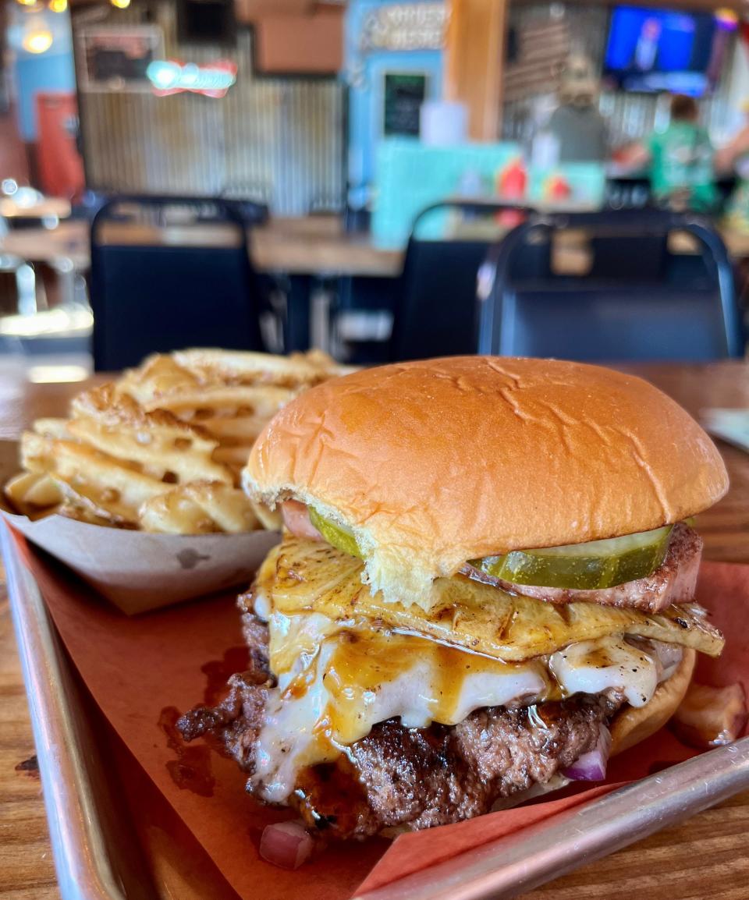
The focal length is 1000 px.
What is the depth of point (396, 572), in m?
0.220
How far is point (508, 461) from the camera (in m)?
0.220
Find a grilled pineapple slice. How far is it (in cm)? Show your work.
Location: (464, 607)
Opposite edges: (259, 578), (720, 646)
Size in pixels = √((720 - 259)² + (646 - 578)²) = 466 px
True size ≈ 10.7 cm
Depth = focal length × true size / size in pixels = 1000 × 10.7 / 466 = 23.0 cm
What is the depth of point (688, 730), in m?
0.242
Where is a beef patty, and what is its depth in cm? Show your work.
Location: (411, 754)
Opposite edges: (185, 736), (588, 751)
Size in pixels = √((588 - 185)² + (751 - 736)²) = 403 px
True size ≈ 9.0 cm
Depth = focal length × true size / size in pixels = 1000 × 9.0 / 403 = 22.3 cm
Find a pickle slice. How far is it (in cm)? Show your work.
Location: (583, 561)
Opposite edges: (471, 563), (665, 553)
Size in pixels = √((665 - 471)² + (563 - 553)²) = 194 px
True size ≈ 4.3 cm
Depth = focal length × true size / size in pixels = 1000 × 4.3 / 194 = 22.2 cm
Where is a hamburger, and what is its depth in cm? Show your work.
Location: (467, 590)
Opposite edges: (251, 784), (670, 402)
Size in pixels = √((670 - 251)² + (784 - 402)²) = 567 px
True size ≈ 12.8 cm
Depth = focal length × true size / size in pixels = 1000 × 12.8 / 567 = 22.6 cm
